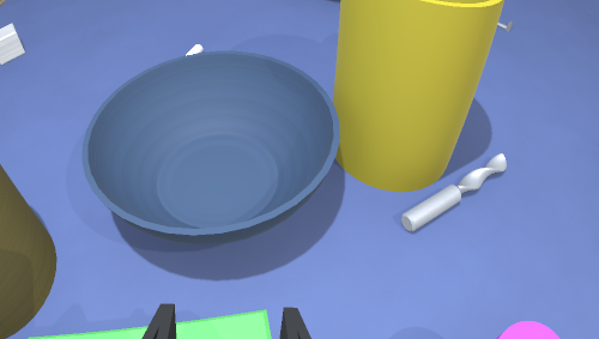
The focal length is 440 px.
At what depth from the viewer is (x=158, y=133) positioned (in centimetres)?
24.1

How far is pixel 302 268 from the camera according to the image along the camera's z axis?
20.4 centimetres

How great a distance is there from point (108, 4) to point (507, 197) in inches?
14.90

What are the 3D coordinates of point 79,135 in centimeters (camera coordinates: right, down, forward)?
(-14.1, -2.4, 25.8)

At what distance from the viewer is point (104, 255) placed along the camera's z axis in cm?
20.2

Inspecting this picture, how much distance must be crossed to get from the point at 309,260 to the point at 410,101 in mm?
87

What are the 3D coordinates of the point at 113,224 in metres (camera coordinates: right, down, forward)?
(-0.098, 0.028, 0.215)

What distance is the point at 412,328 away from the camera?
0.609 feet

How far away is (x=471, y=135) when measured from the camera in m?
0.269

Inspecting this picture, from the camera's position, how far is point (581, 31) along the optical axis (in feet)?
1.264

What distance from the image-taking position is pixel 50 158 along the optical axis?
9.64 inches

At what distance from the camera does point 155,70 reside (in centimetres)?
23.2

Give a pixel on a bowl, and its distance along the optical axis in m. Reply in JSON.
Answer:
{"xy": [211, 146], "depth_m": 0.248}
